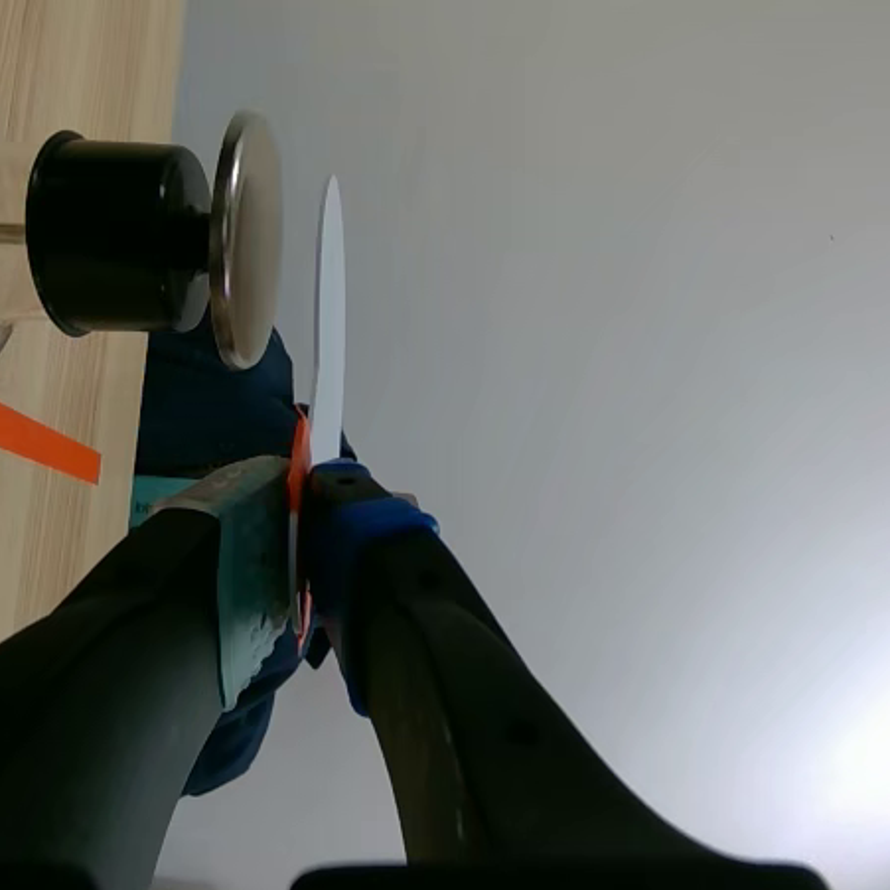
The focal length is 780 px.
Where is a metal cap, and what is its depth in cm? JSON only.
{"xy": [245, 237], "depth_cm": 13.8}
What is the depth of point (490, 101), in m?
0.90
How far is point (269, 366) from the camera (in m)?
0.67
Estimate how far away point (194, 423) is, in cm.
58.4
